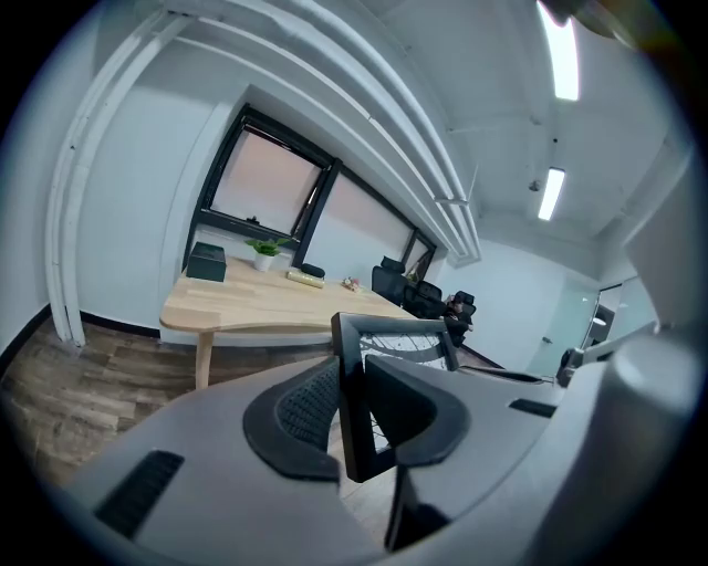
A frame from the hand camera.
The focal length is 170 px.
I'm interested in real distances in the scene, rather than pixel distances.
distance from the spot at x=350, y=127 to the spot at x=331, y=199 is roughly 68.6 cm
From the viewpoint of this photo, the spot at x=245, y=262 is 87.5 cm away.
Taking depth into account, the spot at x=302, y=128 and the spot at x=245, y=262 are 109.0 cm apart.
